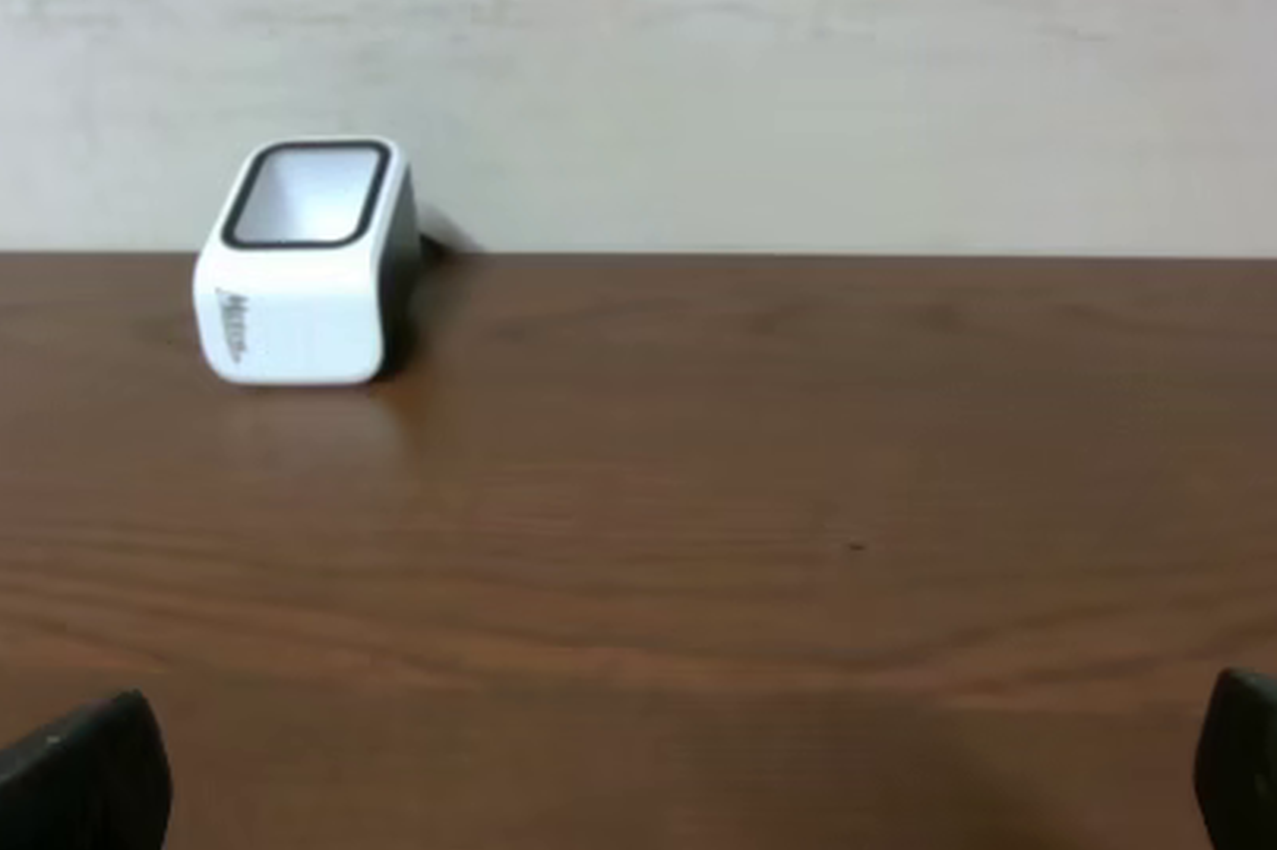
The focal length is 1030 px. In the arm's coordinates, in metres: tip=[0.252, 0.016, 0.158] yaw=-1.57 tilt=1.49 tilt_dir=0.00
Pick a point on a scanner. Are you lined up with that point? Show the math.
Scanner: pixel (308, 263)
Where the gripper would land if lowered straight down: below the image
Gap right in the image: about -0.168 m
Gap up in the image: about 0.370 m
Image right, in the arm's axes = (cos(yaw), sin(yaw)) = (cos(-1.57), sin(-1.57)) = (0.001, -1.000)
Image up, in the arm's axes = (-sin(yaw), cos(yaw)) = (1.000, 0.001)
Move = gap right * image right + gap up * image up = -0.168 * (0.001, -1.000) + 0.370 * (1.000, 0.001) = (0.370, 0.168) m
Goal = tip + move = (0.252, 0.016) + (0.370, 0.168) = (0.622, 0.184) m
Distance to move = sqrt(0.370^2 + 0.168^2) = 0.406 m
Lined up (within 0.02 m)? 0.406 >= 0.02, so no
